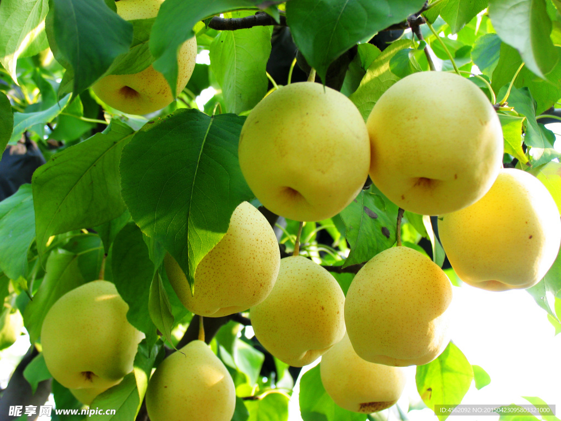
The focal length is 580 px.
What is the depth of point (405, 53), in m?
0.432
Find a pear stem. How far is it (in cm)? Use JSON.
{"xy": [399, 226], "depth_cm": 46.6}
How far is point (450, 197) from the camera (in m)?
0.313
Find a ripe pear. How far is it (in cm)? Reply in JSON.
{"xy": [435, 142], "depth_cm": 30.1}
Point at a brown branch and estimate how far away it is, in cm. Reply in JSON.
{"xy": [245, 22], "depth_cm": 39.7}
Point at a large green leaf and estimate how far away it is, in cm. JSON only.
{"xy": [185, 183], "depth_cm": 35.7}
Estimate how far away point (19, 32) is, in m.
0.438
